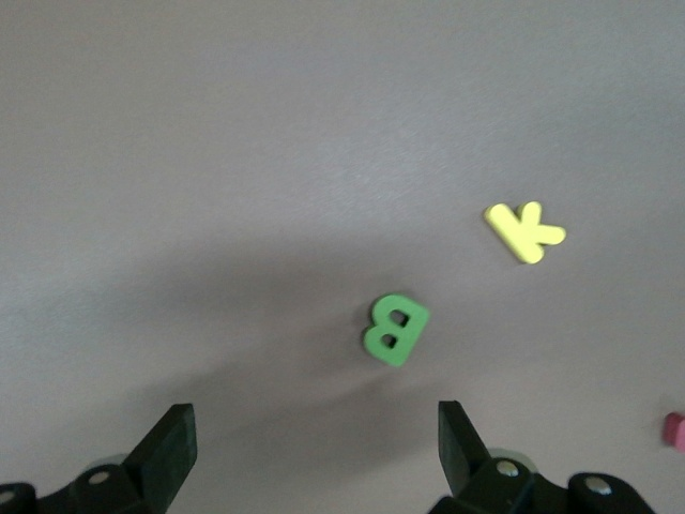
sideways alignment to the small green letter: 33 mm right
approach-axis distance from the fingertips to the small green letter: 35 mm
